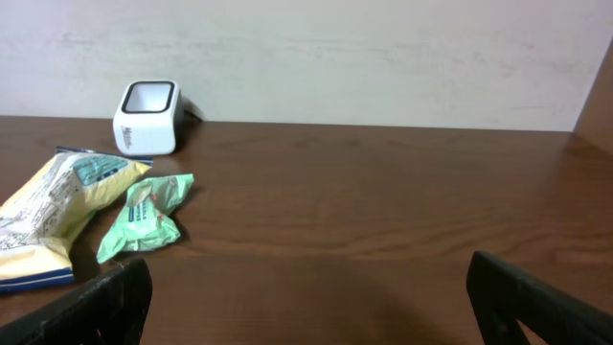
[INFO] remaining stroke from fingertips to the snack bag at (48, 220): 16.2 cm
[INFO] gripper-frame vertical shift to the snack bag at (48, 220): down by 8.6 cm
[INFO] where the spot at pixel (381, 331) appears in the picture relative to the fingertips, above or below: below
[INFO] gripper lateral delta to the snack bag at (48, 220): left by 23.3 cm
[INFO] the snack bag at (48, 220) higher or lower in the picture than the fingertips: higher
